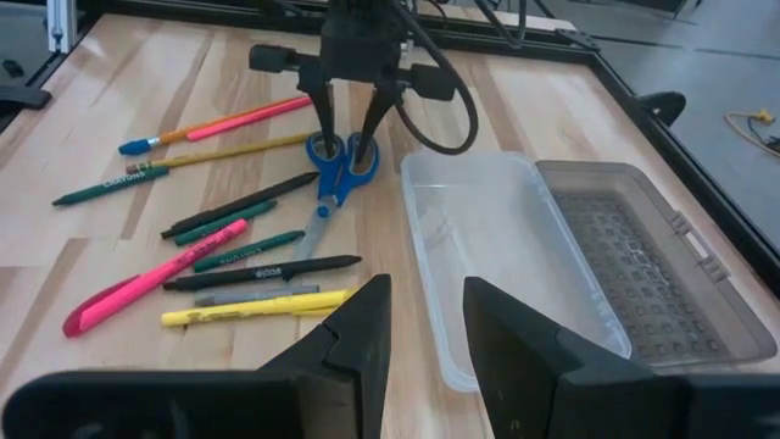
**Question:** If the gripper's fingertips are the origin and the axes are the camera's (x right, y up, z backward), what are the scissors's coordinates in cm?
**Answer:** [-5.6, 6.5, -27.6]

